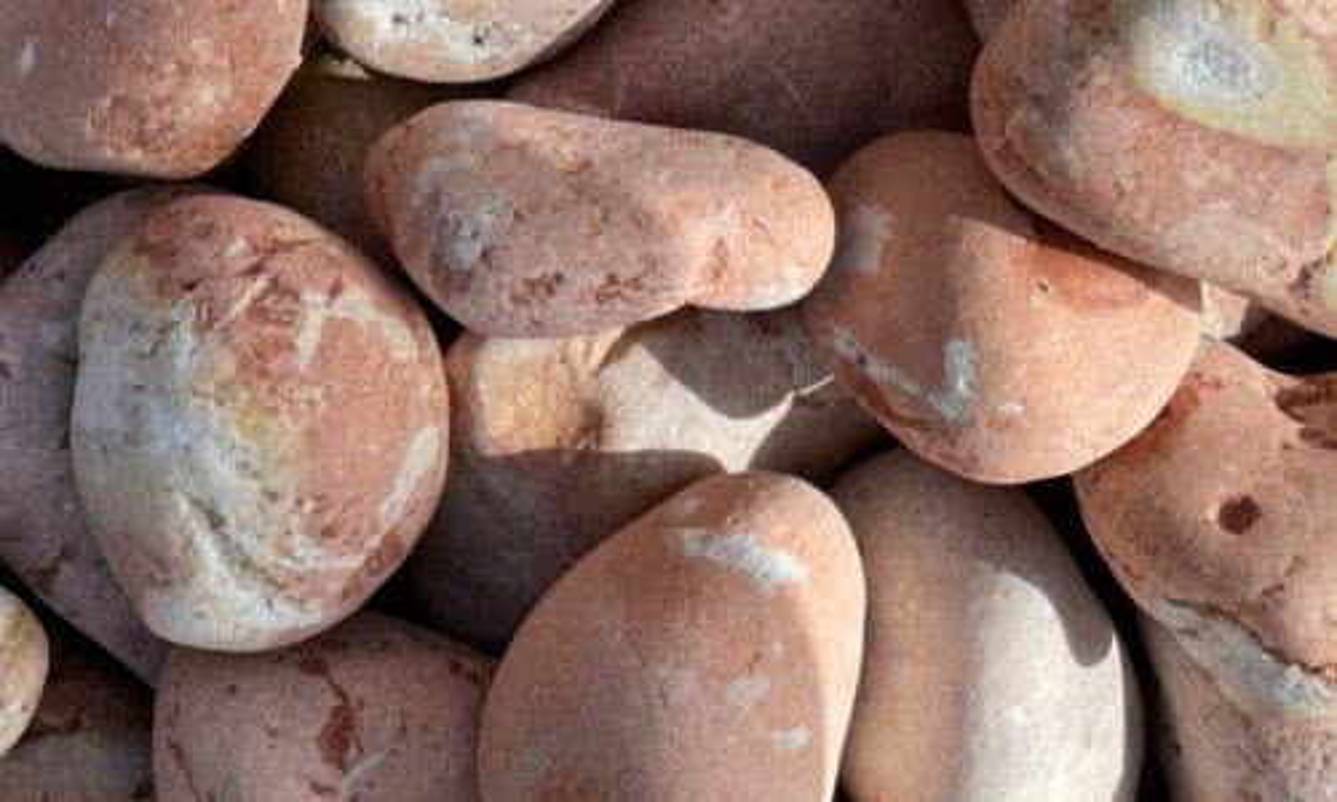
the stone with white streak at (255, 421) depth (from camera) (centimetres): 41
range to point (699, 544) (centimetres): 42
point (629, 161) depth (centimetres): 41
depth of point (990, 207) (centimetres): 42
depth to point (231, 471) (centimetres): 41
